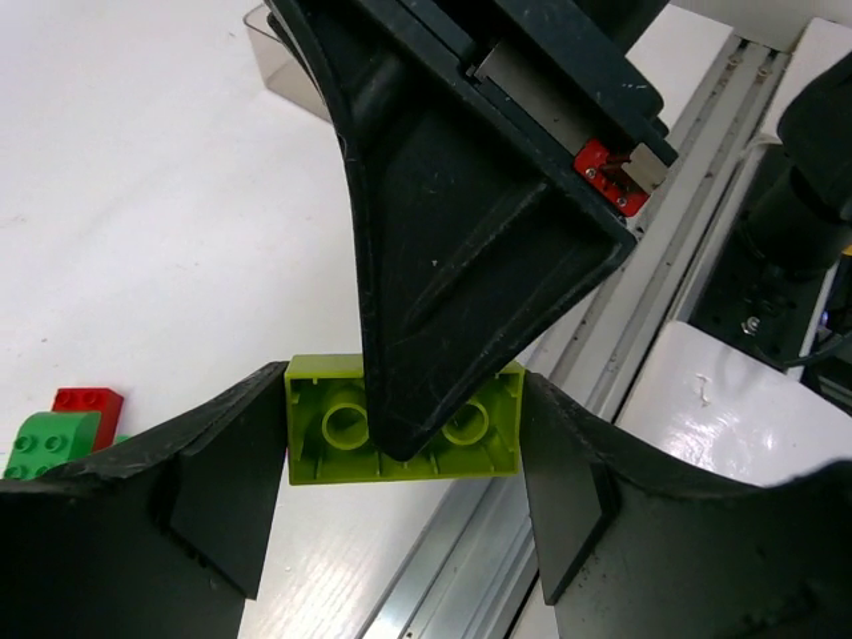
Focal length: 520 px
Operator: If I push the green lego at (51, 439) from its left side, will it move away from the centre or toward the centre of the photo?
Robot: Toward the centre
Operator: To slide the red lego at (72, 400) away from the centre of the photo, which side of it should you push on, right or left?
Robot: Right
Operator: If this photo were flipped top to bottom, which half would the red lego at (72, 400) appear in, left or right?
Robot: Left
